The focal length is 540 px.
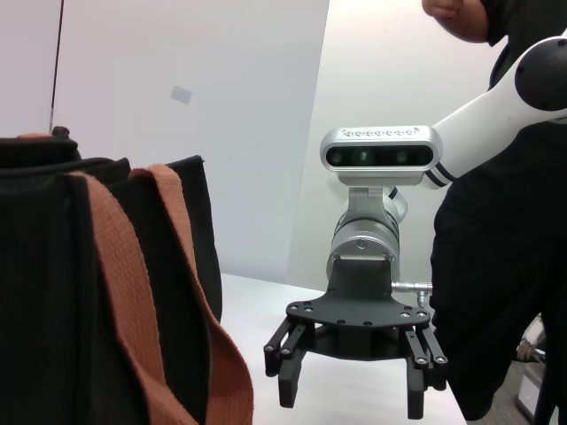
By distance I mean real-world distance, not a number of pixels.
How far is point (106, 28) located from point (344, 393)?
683mm

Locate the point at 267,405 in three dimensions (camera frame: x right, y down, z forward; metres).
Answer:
(-0.010, 0.179, 0.511)

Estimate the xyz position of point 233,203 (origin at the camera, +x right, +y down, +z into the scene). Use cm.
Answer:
(-7.6, -2.0, 93.1)

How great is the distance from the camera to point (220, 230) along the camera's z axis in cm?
93.8

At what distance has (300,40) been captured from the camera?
89.0cm

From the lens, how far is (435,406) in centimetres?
56.0

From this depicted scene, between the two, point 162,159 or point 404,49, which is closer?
point 162,159

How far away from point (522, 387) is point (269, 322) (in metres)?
1.445

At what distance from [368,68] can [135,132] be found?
962 millimetres

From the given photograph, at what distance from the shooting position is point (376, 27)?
164.3cm

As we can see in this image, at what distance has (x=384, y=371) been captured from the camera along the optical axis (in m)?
0.622

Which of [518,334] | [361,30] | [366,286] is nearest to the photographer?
[366,286]

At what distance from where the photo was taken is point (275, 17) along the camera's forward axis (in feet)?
2.901

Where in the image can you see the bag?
[53, 293]

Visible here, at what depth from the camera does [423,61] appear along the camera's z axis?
1659mm

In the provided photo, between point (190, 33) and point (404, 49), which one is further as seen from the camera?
point (404, 49)

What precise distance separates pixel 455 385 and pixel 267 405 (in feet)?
1.943

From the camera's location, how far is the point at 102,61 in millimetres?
894
